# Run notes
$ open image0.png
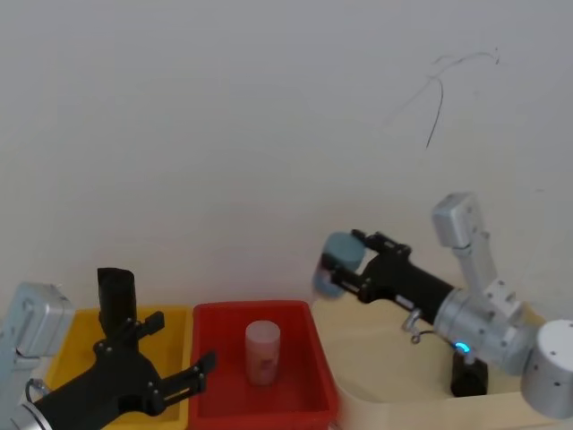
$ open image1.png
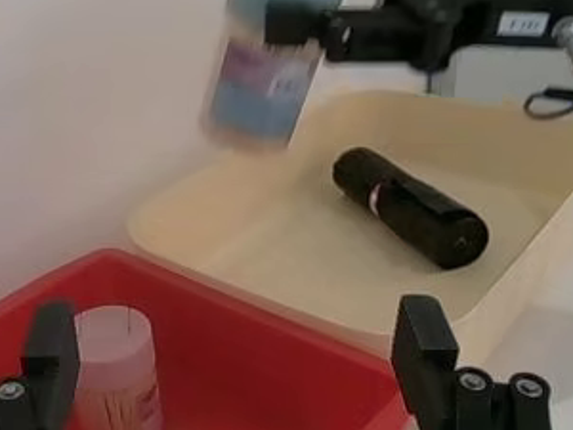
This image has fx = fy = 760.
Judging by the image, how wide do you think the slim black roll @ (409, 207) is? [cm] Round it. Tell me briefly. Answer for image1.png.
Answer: Approximately 5 cm.
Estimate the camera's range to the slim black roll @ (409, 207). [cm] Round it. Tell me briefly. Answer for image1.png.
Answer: Roughly 61 cm from the viewpoint.
